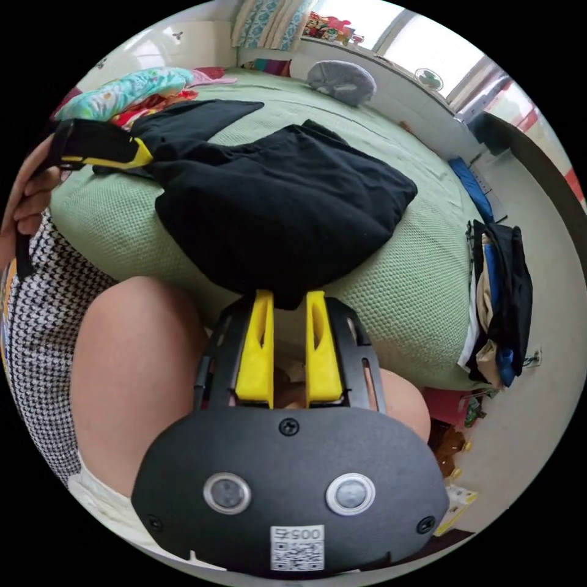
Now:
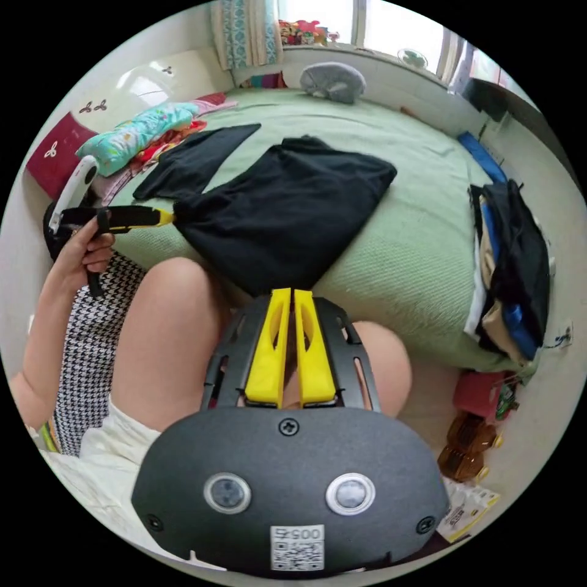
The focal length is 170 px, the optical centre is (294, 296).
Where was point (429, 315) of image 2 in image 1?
[434, 353]
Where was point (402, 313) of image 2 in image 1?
[411, 353]
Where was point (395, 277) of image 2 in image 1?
[412, 317]
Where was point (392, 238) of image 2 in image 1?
[411, 271]
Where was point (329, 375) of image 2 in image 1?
moved
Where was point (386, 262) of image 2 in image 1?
[406, 299]
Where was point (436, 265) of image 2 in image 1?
[445, 303]
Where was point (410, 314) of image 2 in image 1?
[418, 353]
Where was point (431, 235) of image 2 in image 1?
[441, 269]
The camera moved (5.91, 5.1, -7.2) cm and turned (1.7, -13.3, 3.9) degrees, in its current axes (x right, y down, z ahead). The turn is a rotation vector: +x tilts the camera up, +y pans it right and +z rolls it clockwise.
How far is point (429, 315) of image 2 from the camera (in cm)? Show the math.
Match in image 1: (434, 353)
Lens distortion: too large to triangulate
Estimated depth ≈ 22.4 cm
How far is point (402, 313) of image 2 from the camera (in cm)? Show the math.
Match in image 1: (411, 353)
Lens distortion: too large to triangulate
Estimated depth ≈ 23.7 cm
